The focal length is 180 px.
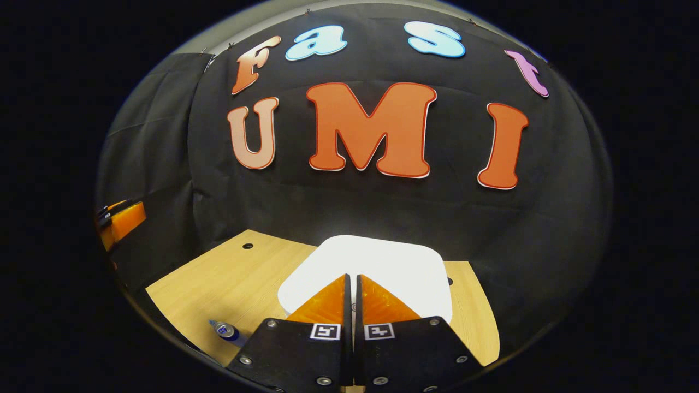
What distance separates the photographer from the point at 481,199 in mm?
398

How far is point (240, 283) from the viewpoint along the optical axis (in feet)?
1.47

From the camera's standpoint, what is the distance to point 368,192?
52.0 centimetres

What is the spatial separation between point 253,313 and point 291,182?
1.689 ft

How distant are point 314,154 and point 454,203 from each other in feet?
1.48

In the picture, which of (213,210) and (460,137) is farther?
(213,210)

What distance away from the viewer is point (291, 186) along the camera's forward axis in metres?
0.61

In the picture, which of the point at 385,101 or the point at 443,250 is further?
the point at 443,250

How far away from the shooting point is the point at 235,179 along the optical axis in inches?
28.53

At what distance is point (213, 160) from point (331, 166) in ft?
2.24

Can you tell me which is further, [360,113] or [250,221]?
[250,221]

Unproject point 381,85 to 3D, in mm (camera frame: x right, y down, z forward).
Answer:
(83, -345, 361)

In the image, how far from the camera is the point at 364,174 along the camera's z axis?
497 millimetres

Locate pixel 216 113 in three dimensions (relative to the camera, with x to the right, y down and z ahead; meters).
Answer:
(-0.661, -0.490, 0.561)

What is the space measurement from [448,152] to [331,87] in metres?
0.38

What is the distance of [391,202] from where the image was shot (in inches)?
20.16

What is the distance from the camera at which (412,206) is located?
494 mm
